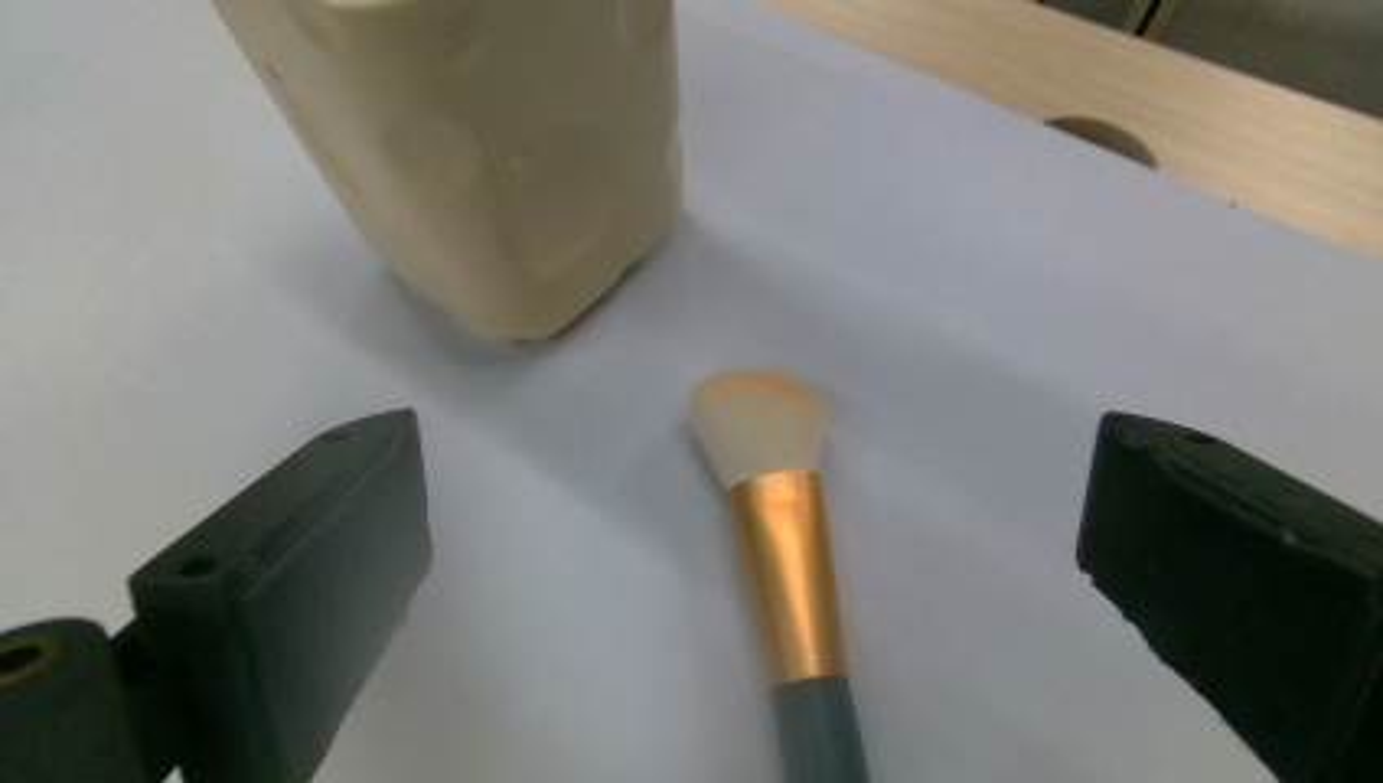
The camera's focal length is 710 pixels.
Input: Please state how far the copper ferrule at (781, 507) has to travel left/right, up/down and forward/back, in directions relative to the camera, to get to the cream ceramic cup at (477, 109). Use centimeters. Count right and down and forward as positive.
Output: (-6.1, -8.0, -2.9)
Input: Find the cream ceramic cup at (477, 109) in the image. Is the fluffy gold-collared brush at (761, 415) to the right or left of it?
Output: right
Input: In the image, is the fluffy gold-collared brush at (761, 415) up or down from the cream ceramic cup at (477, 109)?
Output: down
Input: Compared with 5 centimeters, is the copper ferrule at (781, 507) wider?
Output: No
